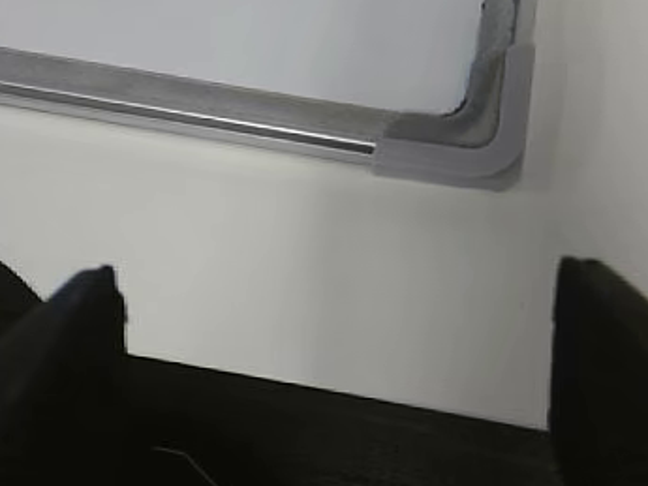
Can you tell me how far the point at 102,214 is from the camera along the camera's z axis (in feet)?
1.007

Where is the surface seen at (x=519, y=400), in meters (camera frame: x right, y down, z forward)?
(0.060, 0.048, 0.292)

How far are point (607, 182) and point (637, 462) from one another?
217mm

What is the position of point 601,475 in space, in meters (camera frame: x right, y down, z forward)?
(0.031, 0.026, 0.107)

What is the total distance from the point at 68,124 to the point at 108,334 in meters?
0.216

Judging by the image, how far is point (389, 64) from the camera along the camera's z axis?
0.994 ft

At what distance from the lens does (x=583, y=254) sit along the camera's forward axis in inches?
11.74

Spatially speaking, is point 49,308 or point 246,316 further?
point 246,316

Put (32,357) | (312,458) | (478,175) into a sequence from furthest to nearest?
(312,458) → (478,175) → (32,357)

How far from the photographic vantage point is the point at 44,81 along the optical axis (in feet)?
0.991

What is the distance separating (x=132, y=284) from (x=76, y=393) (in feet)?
0.674

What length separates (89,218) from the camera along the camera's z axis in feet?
1.007

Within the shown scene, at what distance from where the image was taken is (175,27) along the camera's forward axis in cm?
30.9

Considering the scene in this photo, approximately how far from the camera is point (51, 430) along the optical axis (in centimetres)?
9.4

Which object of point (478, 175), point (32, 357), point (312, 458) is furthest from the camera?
point (312, 458)

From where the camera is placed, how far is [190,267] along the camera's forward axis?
0.303m

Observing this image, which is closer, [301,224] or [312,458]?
[301,224]

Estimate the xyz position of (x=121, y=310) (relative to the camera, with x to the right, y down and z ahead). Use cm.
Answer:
(-2.5, 0.8, 11.8)

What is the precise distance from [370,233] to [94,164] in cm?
9.5

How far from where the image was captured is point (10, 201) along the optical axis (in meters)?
0.309

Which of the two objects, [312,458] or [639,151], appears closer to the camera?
[639,151]

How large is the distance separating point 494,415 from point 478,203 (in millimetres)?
66

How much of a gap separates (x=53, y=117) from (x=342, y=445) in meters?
0.666
